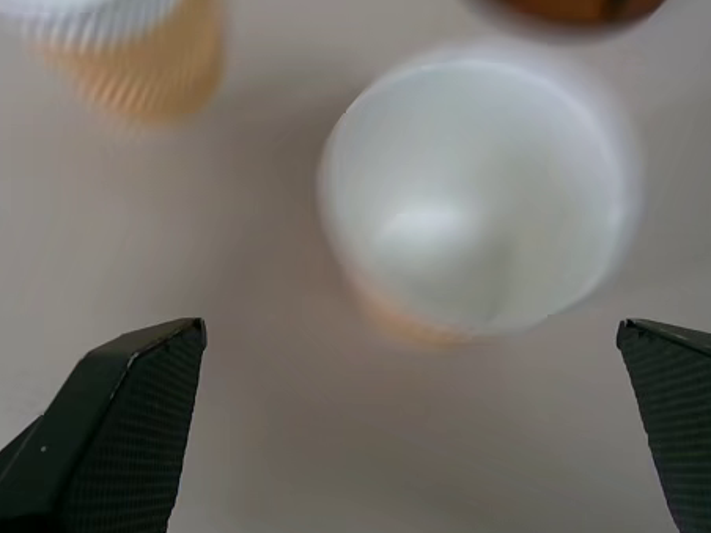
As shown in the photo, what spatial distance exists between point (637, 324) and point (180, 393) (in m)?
0.073

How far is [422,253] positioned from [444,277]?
0.039 feet

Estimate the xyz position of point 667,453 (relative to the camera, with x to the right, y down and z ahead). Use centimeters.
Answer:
(4.6, 2.8, 9.0)

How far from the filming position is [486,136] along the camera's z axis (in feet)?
0.624

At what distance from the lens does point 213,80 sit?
0.244m

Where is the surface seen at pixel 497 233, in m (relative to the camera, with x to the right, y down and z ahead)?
(0.051, -0.012, 0.223)

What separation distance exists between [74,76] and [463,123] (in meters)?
0.124

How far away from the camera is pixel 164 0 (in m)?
0.184

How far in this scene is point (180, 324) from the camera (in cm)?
9.6

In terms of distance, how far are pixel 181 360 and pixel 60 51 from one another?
0.440 feet

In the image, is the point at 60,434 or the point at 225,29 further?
the point at 225,29

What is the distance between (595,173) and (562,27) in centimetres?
12.5

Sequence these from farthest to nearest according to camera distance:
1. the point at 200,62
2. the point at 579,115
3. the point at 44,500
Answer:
the point at 200,62 → the point at 579,115 → the point at 44,500

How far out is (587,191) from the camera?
170 mm

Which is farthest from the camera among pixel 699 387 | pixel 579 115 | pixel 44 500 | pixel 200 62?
pixel 200 62

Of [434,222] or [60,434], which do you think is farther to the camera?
[434,222]

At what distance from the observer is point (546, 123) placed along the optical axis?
176mm

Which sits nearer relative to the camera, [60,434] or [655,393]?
[60,434]

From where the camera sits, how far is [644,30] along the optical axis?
0.867 ft

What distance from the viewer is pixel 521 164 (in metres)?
0.192

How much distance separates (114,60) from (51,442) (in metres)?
0.158

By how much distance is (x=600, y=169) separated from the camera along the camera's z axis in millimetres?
164

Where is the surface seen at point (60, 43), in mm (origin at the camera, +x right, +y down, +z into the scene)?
(-85, -65, 179)
